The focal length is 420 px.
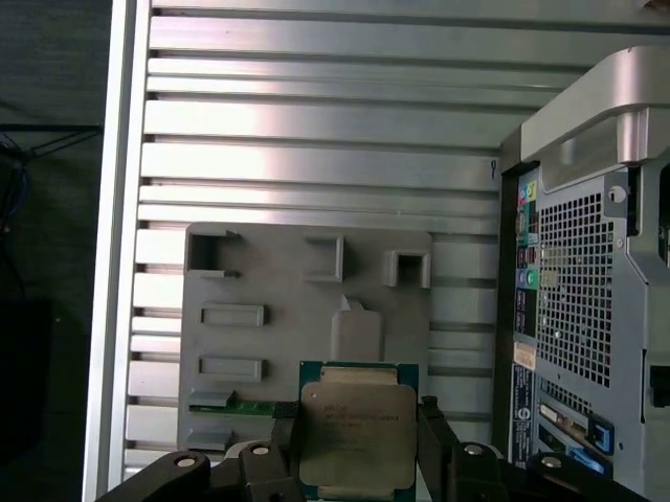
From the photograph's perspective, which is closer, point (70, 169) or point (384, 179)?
point (384, 179)

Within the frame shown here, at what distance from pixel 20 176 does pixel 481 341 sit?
4.429 feet

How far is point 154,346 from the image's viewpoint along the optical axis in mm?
375

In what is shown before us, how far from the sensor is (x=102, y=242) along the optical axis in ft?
1.237

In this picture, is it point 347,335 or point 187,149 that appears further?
point 187,149

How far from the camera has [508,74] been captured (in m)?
0.377

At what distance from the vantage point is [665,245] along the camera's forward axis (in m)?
0.220

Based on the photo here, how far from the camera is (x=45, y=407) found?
1.218m

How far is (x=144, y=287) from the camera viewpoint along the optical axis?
0.376 m

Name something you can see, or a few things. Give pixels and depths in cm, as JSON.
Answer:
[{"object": "narrow green memory stick", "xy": [238, 407], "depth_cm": 34.7}, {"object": "cpu", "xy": [356, 431], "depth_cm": 15.2}, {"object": "tray", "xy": [304, 313], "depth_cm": 36.6}]

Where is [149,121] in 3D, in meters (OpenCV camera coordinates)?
(-0.170, -0.123, 0.381)

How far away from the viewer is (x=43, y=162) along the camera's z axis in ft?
4.119

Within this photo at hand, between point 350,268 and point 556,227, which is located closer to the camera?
point 556,227

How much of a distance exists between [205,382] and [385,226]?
0.210 metres

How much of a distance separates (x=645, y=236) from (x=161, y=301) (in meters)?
0.361

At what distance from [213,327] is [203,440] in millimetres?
94

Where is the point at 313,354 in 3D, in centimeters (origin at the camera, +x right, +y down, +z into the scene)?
(-1.7, 8.6, 36.4)

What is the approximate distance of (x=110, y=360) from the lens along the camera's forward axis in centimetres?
37.8
